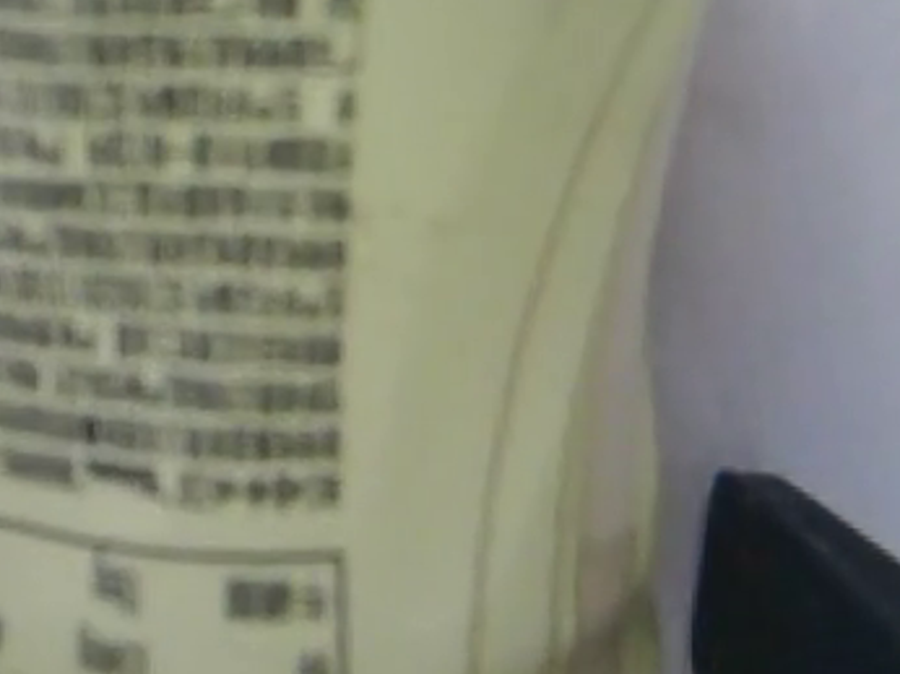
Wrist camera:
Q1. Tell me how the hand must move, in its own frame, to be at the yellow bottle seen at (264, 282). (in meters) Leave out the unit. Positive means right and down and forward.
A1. -0.004, -0.047, -0.043

